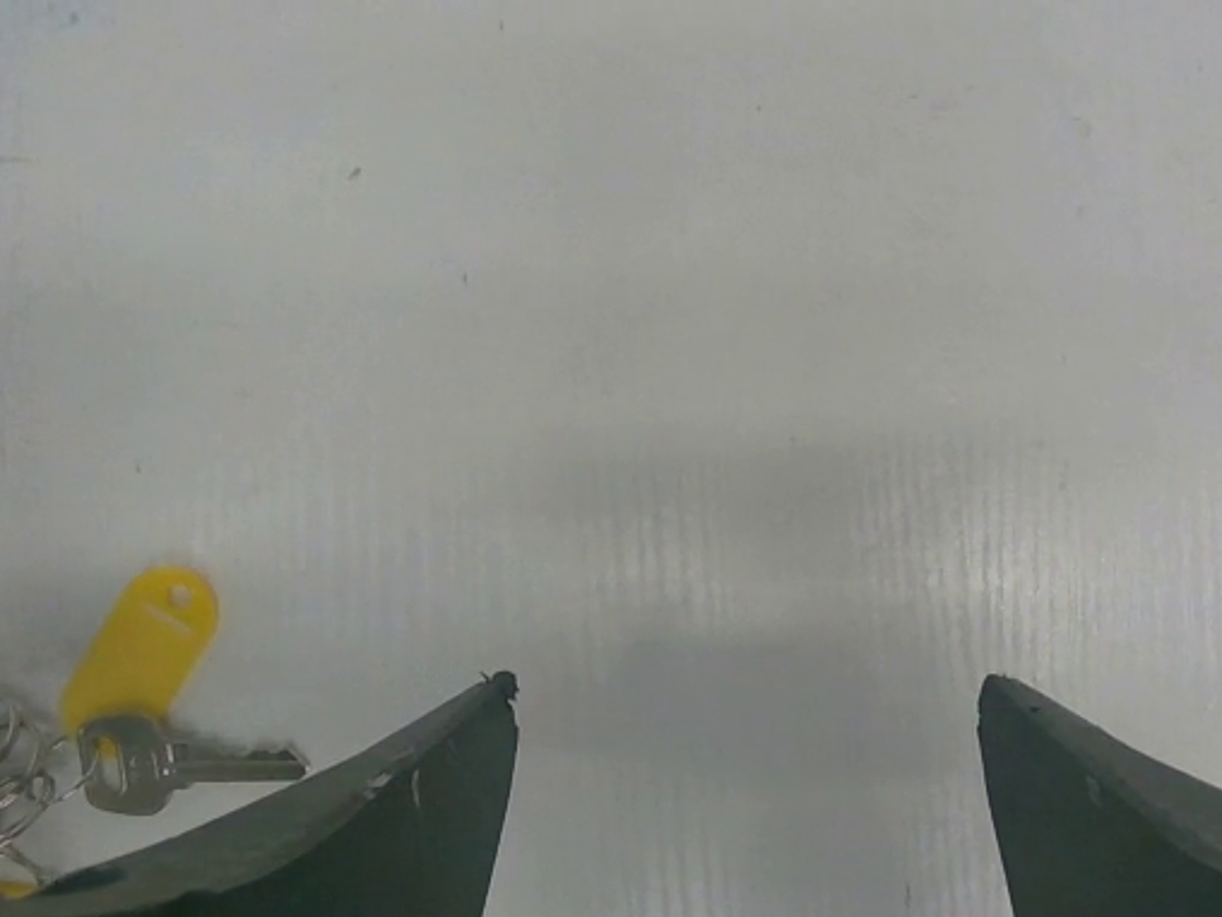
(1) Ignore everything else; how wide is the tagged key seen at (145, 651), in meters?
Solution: 0.023
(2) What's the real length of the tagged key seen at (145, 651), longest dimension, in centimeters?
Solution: 4.1
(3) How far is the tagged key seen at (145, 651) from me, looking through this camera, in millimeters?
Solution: 219
